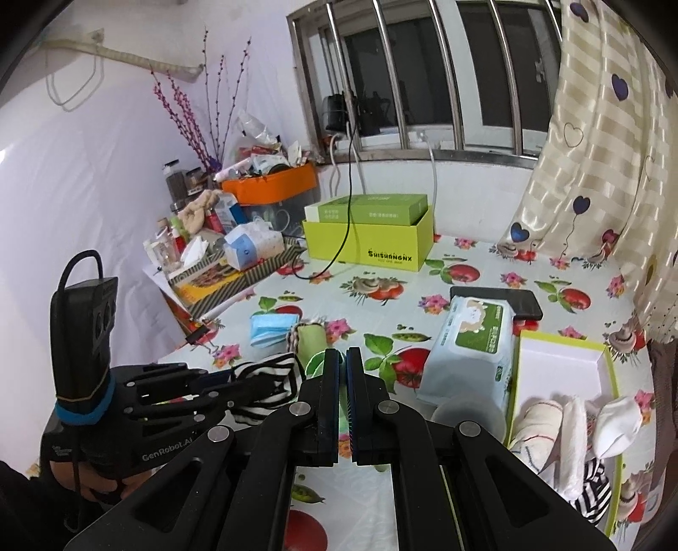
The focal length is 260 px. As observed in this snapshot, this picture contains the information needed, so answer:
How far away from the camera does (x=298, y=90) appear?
60.6cm

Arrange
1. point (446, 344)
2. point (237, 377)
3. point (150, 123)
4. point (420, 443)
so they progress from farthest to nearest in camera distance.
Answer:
point (150, 123)
point (446, 344)
point (237, 377)
point (420, 443)

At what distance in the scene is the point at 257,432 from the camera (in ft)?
0.224

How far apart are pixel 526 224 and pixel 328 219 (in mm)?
438

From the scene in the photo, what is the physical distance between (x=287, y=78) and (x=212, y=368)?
0.803 meters

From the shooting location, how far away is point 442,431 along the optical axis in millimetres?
69

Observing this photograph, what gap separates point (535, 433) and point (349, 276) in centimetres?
43.2

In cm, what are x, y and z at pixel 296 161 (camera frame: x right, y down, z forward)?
(-11.8, -35.8, 67.1)

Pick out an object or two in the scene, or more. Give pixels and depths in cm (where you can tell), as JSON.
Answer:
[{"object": "wipes pack", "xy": [470, 348], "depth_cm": 24.2}, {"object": "phone", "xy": [524, 304], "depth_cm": 35.0}, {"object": "yellow-rimmed box", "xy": [610, 369]}, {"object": "clear cup", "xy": [468, 413]}]

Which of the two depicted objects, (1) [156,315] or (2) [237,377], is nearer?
(2) [237,377]

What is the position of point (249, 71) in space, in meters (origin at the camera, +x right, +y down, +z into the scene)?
(-0.309, -0.756, 0.636)

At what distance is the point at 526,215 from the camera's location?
435 mm

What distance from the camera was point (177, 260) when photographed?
72.7 centimetres

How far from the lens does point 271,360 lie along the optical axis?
0.658 feet

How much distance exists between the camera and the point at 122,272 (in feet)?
2.774

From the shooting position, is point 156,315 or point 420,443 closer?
point 420,443

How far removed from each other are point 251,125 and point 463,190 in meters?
0.612

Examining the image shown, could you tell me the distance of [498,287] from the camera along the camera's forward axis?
0.412 meters
